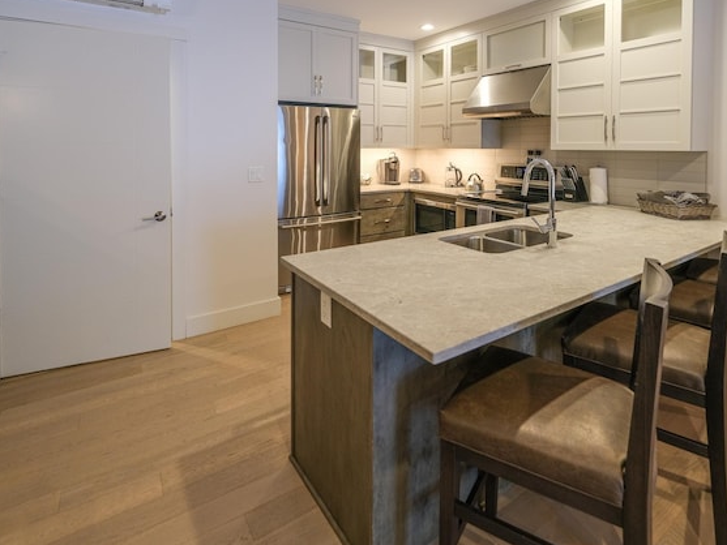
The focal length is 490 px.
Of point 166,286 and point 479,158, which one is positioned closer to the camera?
point 166,286

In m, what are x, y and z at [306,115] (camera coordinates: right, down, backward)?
(-0.51, -1.39, -4.32)

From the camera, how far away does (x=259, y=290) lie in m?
3.87

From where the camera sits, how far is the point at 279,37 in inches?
169

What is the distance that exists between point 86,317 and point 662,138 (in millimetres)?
3850

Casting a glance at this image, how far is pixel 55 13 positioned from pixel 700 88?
385cm

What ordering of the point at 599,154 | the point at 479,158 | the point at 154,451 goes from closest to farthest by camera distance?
the point at 154,451 < the point at 599,154 < the point at 479,158

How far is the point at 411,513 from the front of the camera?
5.10ft

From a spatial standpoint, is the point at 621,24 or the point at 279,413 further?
the point at 621,24

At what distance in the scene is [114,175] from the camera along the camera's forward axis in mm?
3006

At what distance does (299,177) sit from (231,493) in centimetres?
300

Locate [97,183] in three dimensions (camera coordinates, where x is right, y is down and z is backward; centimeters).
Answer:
(-160, -54, -296)

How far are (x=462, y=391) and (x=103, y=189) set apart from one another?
2.62 metres

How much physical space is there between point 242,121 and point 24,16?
1.33 metres

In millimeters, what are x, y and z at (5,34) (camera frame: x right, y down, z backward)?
(-1898, -1265, -2630)

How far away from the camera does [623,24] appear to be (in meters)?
3.33

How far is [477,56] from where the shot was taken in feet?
15.3

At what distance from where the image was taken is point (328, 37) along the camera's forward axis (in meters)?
4.58

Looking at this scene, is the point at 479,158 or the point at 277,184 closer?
the point at 277,184

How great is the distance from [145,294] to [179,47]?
1.61 meters

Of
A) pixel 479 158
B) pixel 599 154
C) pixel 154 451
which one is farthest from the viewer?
pixel 479 158

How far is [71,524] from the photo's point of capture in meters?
1.74

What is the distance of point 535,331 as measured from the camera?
1.89 m
